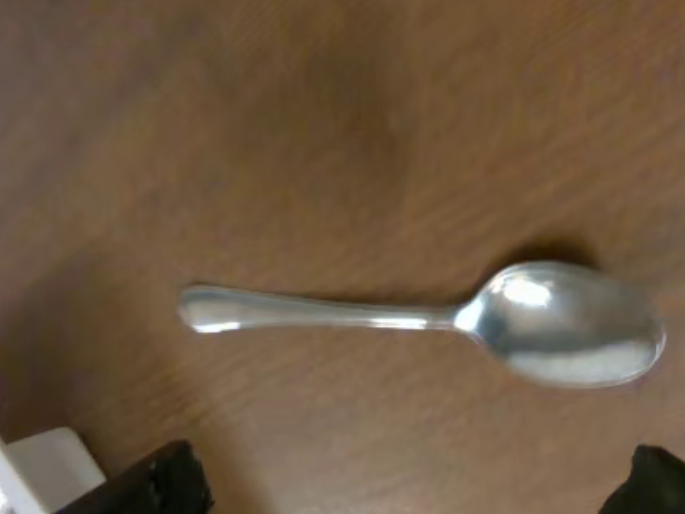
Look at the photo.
<question>Counting everything to the gripper's right as seen by the camera, is the spoon @ [555, 318] one of the things counted?</question>
<answer>yes</answer>
<question>If the thin metal handle @ [219, 309] tows the spoon @ [555, 318] behind it, which way is the pair heading in the image, left or right?</question>
<answer>left</answer>
<question>Which of right or left would make the claim 'the thin metal handle @ [219, 309] isn't on the gripper's ___' the truth, judging by the camera view?</question>
<answer>right</answer>
